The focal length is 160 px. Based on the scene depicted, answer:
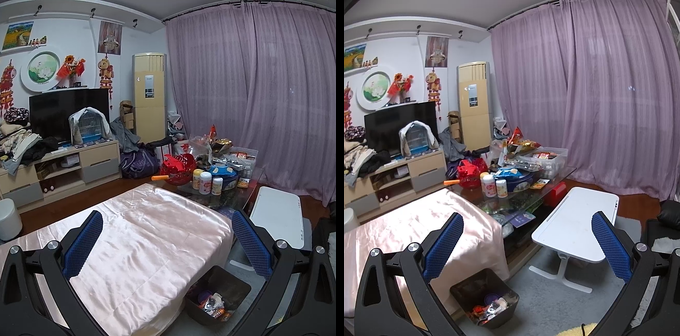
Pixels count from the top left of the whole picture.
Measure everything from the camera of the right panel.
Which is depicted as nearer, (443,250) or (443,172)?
(443,250)

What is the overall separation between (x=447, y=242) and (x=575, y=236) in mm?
657

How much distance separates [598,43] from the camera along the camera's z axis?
3.609ft

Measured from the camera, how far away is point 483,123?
219.4 centimetres

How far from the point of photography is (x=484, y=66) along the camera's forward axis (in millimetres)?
1928

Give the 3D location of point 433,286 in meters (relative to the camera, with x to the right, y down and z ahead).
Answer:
(-0.257, 0.368, 0.352)

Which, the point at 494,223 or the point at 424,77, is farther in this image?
the point at 424,77

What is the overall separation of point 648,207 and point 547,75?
1.848 meters

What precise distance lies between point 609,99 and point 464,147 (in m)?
1.841

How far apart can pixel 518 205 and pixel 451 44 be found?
2.818 meters

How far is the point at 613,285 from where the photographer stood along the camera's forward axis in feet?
1.648

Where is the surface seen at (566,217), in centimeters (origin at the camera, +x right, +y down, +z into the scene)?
(27.7, 25.3, 75.3)

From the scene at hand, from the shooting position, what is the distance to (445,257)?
9.1cm

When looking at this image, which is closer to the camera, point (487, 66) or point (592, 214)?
point (592, 214)

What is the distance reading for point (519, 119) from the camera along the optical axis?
7.169ft

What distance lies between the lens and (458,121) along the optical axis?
216.5cm

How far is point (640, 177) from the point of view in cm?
124.0
